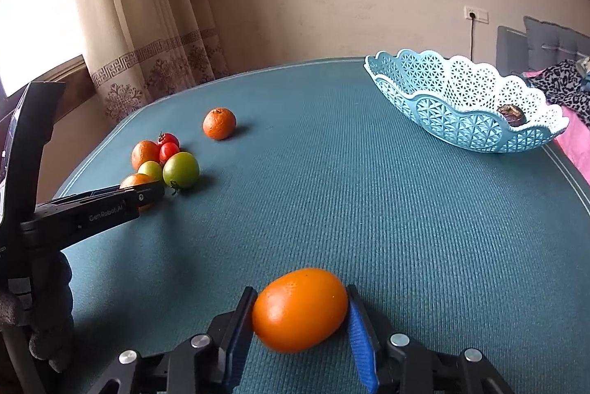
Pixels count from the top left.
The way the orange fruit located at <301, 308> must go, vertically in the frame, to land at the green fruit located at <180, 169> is up.
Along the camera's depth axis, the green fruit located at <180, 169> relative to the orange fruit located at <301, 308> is farther.
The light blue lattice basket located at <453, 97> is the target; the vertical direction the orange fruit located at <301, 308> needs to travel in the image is up.
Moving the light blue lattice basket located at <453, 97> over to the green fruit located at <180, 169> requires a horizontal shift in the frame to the left.
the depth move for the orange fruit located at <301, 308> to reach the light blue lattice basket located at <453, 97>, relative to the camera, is farther
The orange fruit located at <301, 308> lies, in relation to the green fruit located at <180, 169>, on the right side of it in the image.
